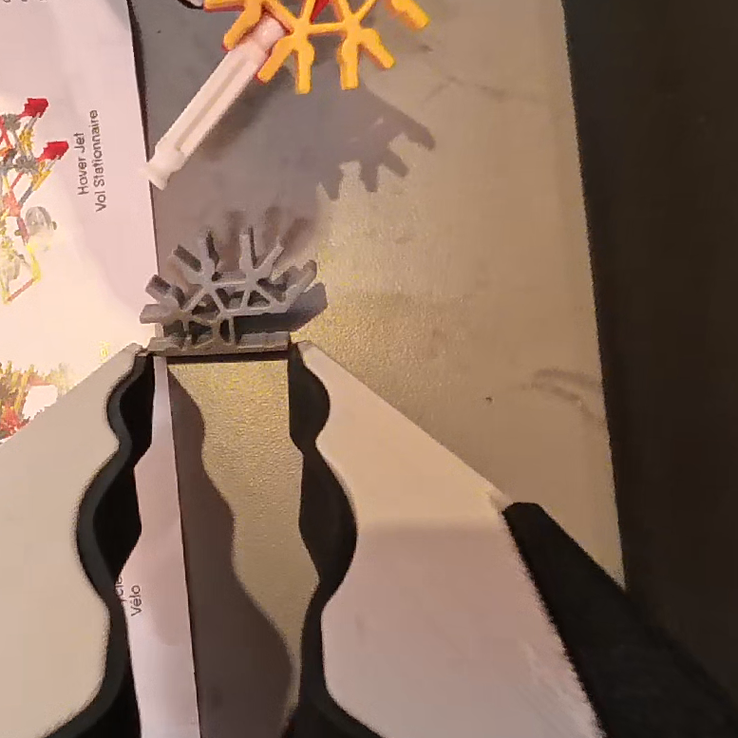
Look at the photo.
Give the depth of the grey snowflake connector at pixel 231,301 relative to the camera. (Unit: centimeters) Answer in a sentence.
I'd estimate 14.5 cm.
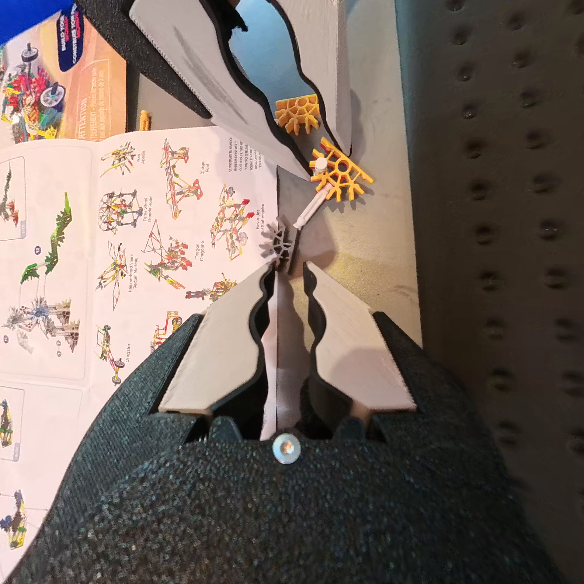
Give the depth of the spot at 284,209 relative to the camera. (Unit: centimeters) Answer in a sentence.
I'd estimate 16.2 cm.
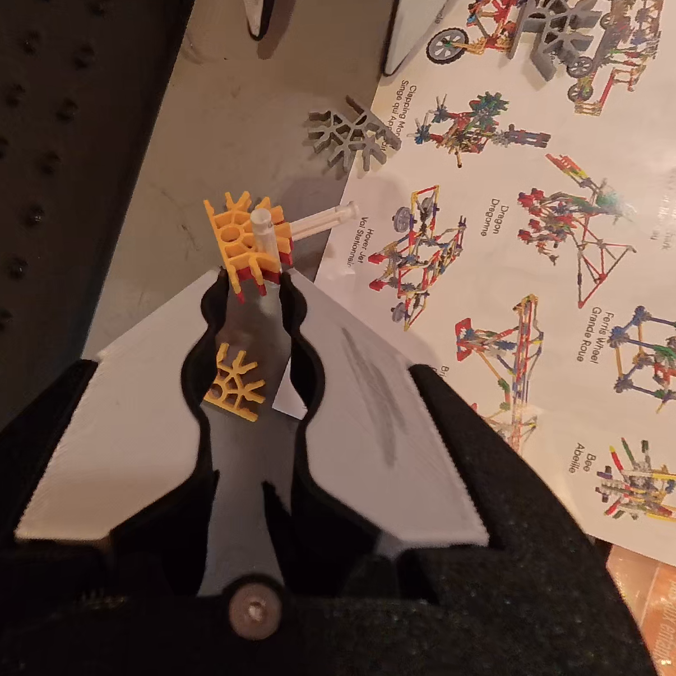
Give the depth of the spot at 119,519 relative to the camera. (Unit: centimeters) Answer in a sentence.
I'd estimate 6.1 cm.
